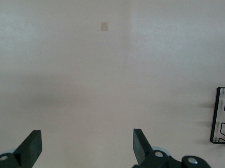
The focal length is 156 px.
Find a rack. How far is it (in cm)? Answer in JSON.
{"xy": [219, 116], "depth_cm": 60.0}
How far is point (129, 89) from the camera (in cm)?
59.0
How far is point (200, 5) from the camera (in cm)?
54.8
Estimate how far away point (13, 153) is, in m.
0.115
